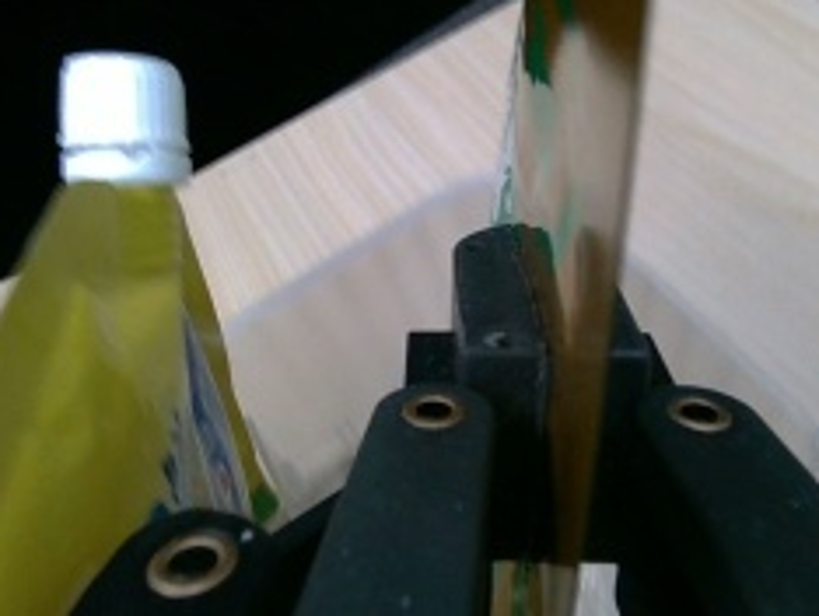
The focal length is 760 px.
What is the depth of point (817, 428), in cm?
26.4
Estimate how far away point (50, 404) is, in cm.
9.1
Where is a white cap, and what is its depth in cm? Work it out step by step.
Location: (124, 117)
Edge pixels: (124, 54), (124, 183)
Span in pixels = 183 - 54 = 129 px
True span ≈ 2.2 cm
Depth = focal length · true span / span in pixels = 760 · 2.2 / 129 = 13.0 cm
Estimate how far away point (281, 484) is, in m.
0.272
